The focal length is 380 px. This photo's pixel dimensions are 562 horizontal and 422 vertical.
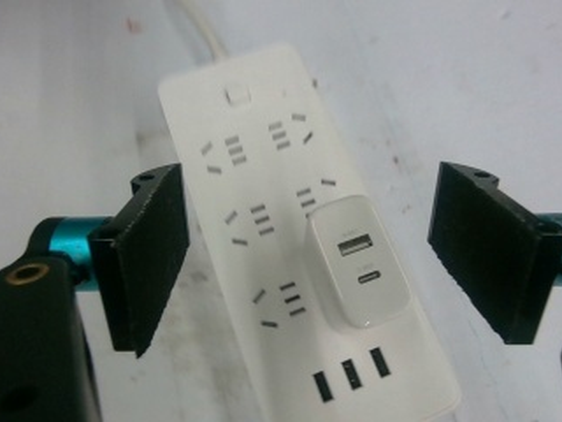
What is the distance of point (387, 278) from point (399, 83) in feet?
0.56

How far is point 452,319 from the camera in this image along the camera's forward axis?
0.679ft

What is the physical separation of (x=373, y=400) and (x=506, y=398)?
0.08 meters

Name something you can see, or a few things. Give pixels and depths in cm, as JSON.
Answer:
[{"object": "white USB charger", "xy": [359, 264], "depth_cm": 13.7}]

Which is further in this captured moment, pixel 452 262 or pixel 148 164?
pixel 148 164

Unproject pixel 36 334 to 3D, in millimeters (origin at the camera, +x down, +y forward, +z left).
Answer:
(19, 57, 37)

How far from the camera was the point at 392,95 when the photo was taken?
0.835 feet

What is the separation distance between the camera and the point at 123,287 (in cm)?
7.5

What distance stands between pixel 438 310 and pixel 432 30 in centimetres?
19.6

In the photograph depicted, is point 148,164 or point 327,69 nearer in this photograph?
point 148,164

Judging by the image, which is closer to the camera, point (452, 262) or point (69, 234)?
point (69, 234)

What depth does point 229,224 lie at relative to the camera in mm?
194

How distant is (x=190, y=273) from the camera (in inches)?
8.46

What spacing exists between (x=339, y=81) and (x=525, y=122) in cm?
12.4

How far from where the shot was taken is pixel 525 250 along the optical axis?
78 millimetres

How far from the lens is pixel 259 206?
0.20 m

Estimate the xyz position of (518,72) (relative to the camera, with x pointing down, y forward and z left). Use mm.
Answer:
(-95, 261, -163)

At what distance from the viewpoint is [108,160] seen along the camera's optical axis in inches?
9.40
